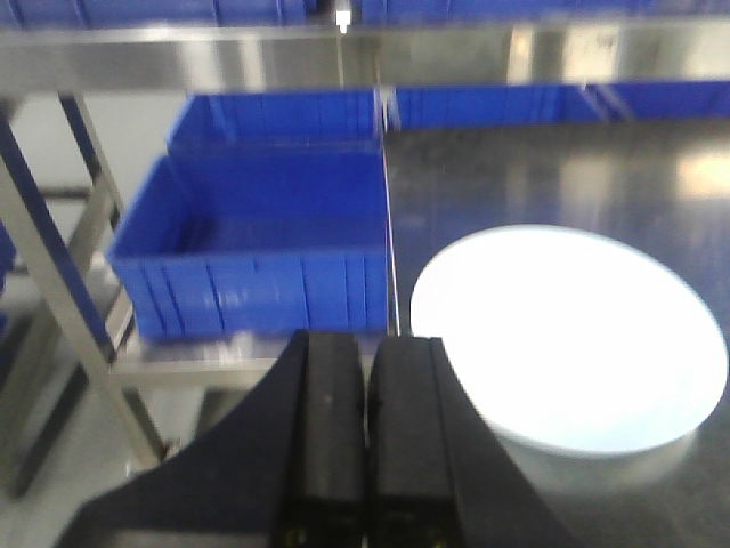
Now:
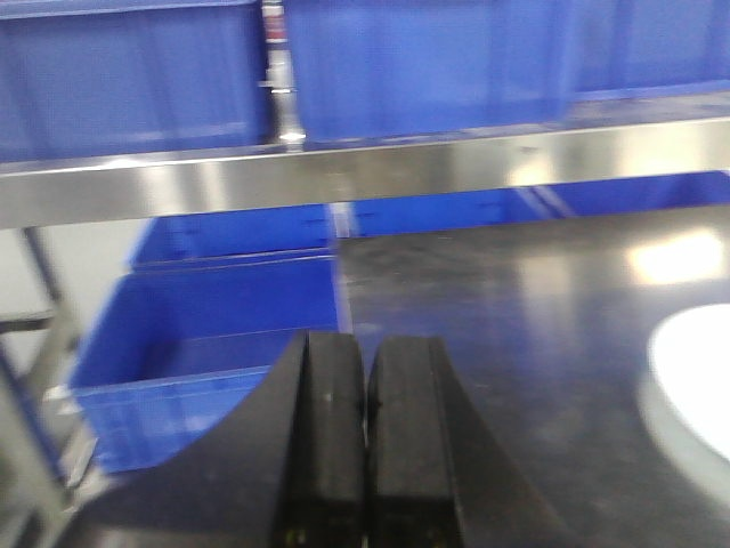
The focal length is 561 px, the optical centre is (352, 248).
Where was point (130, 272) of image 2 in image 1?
[168, 153]
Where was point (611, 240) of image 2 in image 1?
[679, 147]
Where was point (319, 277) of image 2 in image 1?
[357, 167]
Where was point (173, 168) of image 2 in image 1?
[214, 44]
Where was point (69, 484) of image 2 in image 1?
[112, 344]
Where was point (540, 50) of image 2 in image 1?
out of view
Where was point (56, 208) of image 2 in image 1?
[95, 77]
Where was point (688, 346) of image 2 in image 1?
out of view
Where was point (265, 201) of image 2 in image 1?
[310, 82]
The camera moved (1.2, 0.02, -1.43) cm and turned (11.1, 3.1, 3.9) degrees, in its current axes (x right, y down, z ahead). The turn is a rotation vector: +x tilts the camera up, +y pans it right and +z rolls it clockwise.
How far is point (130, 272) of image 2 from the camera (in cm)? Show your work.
Same point in image 1: (168, 153)
Lens distortion: small
With the camera's turn undone = (168, 153) rotated by (-11.1, -3.1, -3.9) degrees = (134, 276)
Disparity in x = 134 − 130 = 4 px, too small to triangulate
Depth ≈ 109.6 cm
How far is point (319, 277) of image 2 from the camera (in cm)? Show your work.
Same point in image 1: (357, 167)
Lens distortion: small
With the camera's turn undone = (357, 167) rotated by (-11.1, -3.1, -3.9) degrees = (325, 277)
Disparity in x = 325 − 319 = 6 px, too small to triangulate
Depth ≈ 112.9 cm
